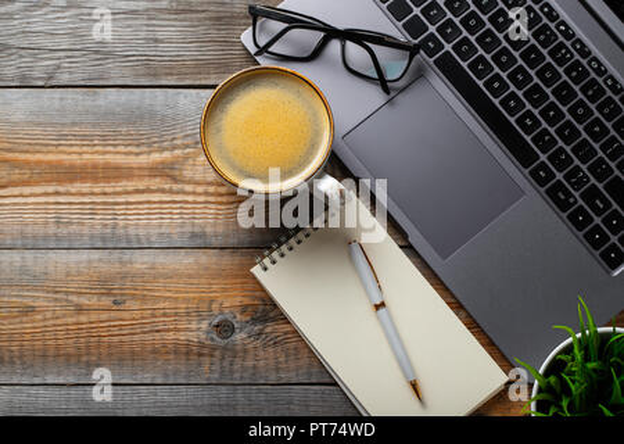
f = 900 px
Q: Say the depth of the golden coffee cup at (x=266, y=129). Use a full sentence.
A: The golden coffee cup at (x=266, y=129) has a depth from the camera of 67.6 cm.
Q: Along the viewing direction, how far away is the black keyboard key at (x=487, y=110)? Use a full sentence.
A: From the lens, the black keyboard key at (x=487, y=110) is about 69.1 cm away.
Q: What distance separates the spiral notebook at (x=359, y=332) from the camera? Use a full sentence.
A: The spiral notebook at (x=359, y=332) lies at roughly 70.7 cm from the camera.
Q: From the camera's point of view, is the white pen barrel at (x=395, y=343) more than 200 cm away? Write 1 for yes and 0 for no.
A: 0
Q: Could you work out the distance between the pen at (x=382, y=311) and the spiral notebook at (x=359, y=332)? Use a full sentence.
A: The distance of the pen at (x=382, y=311) from the spiral notebook at (x=359, y=332) is about 2.4 cm.
